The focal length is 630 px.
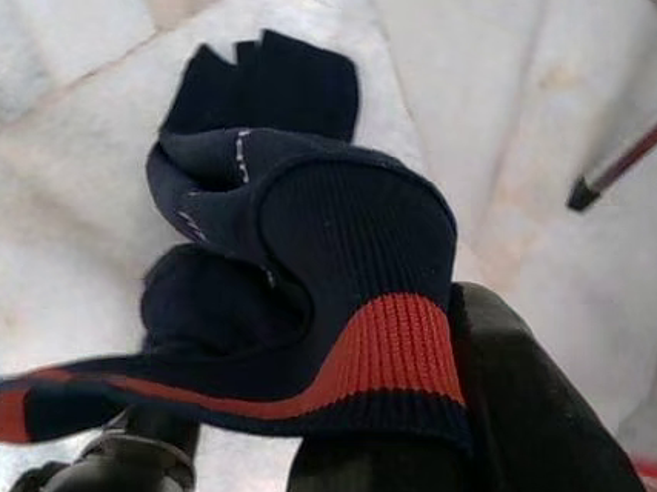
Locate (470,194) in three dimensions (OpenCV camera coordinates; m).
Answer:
(0.153, -0.055, 0.682)

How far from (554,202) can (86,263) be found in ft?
1.65

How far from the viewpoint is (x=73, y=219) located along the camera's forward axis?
59.7 centimetres

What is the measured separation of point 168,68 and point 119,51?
0.159 ft

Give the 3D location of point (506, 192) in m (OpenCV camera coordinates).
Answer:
(0.196, -0.058, 0.692)

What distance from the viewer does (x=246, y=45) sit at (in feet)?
2.08

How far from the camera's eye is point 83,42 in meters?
0.60

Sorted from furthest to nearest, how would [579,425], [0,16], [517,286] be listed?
[517,286], [0,16], [579,425]

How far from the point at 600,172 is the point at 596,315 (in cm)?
16.5

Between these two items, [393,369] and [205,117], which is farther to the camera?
[205,117]

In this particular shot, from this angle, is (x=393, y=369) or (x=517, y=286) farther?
(x=517, y=286)

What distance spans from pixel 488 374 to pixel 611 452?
14 millimetres

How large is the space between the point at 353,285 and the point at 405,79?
62.4cm

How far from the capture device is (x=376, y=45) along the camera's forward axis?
66.3 centimetres

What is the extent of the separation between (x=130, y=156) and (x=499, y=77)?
1.315 ft

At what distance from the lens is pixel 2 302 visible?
583 millimetres

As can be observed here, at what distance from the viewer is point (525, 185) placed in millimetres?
697

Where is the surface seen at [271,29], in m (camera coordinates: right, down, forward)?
(-0.057, -0.217, 0.640)

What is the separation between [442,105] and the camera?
2.224 feet

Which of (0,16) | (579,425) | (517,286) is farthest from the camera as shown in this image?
(517,286)

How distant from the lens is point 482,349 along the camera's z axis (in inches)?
2.60

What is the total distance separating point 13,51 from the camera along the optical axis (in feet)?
1.94

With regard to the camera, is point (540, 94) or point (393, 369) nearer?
point (393, 369)
